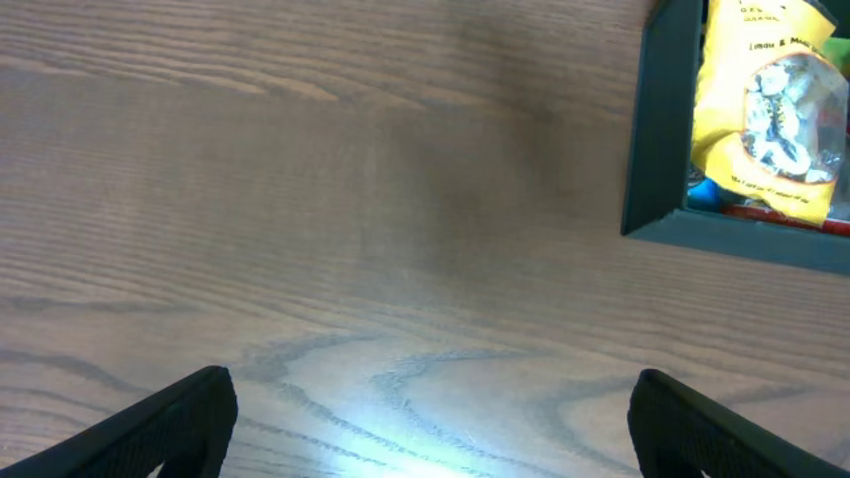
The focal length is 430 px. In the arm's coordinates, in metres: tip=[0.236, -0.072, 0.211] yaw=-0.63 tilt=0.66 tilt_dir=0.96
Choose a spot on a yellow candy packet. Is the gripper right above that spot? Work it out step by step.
Yellow candy packet: pixel (772, 90)
Where the gripper would land: (430, 349)
Error right in the image ≈ 0.209 m
Error up in the image ≈ 0.157 m
Image right, in the arm's axes = (cos(yaw), sin(yaw)) = (cos(-0.63), sin(-0.63)) = (0.808, -0.589)
Image up, in the arm's axes = (-sin(yaw), cos(yaw)) = (0.589, 0.808)
Move = error right × image right + error up × image up = 0.209 × (0.808, -0.589) + 0.157 × (0.589, 0.808) = (0.261, 0.004) m
New position = tip + move = (0.236, -0.072) + (0.261, 0.004) = (0.497, -0.068) m
Length of the move = √(0.261² + 0.004²) = 0.261 m
Lined up (within 0.02 m)? 0.261 ≥ 0.02, so no
